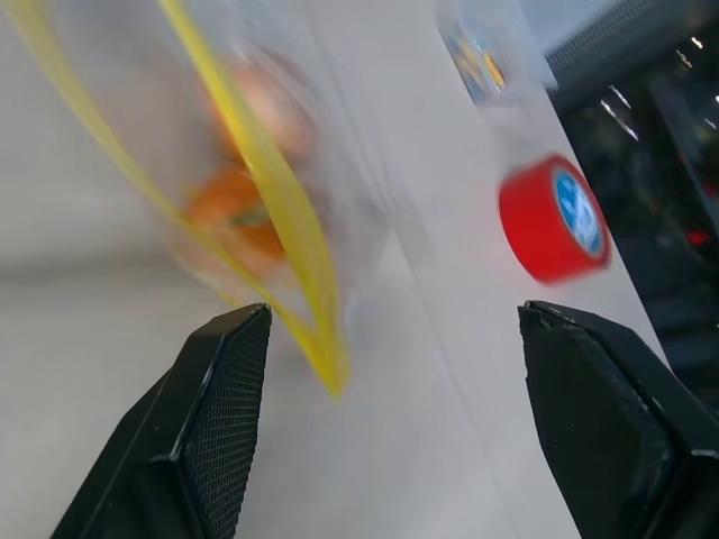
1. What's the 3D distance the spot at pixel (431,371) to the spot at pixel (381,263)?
Approximately 7.0 cm
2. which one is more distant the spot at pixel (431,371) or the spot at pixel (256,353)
The spot at pixel (431,371)
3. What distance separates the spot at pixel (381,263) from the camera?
Approximately 26.2 cm
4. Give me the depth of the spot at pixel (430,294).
Approximately 28.3 cm
